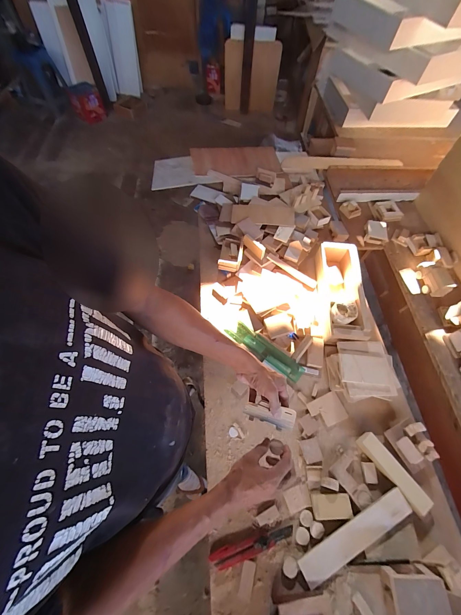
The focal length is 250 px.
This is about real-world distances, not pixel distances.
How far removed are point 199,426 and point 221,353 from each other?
998 millimetres

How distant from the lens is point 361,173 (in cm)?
100.8

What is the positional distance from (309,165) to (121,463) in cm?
115.2

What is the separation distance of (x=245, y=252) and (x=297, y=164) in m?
0.494

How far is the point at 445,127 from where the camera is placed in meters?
1.240

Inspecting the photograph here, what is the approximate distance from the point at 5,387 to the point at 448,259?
111.2 centimetres

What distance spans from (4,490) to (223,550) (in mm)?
511

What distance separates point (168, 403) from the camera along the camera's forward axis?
1.294 feet

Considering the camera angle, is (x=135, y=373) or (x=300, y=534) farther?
(x=300, y=534)

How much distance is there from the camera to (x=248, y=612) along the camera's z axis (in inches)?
18.45

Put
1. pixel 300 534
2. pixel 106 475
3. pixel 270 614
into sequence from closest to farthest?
1. pixel 106 475
2. pixel 270 614
3. pixel 300 534

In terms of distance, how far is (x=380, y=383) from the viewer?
0.618 m

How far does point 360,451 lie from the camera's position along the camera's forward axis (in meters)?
0.593

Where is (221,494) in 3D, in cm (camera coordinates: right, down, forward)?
(-1.4, 30.5, 40.8)

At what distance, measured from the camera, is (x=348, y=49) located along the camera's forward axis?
3.705ft

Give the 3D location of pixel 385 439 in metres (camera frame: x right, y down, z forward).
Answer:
(0.368, 0.314, 0.596)

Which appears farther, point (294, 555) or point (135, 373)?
point (294, 555)

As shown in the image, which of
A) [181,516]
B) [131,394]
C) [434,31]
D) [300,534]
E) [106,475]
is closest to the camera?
[106,475]

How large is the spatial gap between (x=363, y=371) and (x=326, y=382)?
0.098m

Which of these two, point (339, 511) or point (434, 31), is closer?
point (339, 511)

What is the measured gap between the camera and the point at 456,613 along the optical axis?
0.474m

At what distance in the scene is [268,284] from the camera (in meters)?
0.810

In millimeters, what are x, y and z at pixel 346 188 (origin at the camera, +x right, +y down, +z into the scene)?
(454, -466, 981)
